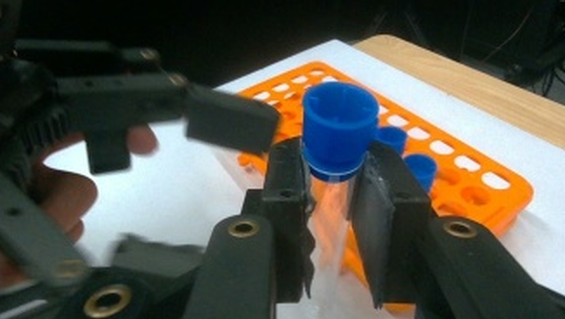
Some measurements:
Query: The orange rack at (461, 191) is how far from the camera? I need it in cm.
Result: 24.6 cm.
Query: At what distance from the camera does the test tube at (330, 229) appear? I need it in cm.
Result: 9.1 cm.
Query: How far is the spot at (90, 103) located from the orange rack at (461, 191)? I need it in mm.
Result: 221 mm.
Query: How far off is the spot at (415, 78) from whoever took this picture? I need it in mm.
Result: 438 mm.
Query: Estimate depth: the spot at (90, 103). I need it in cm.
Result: 14.4 cm.
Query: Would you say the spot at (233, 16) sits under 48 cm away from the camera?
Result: Nope.
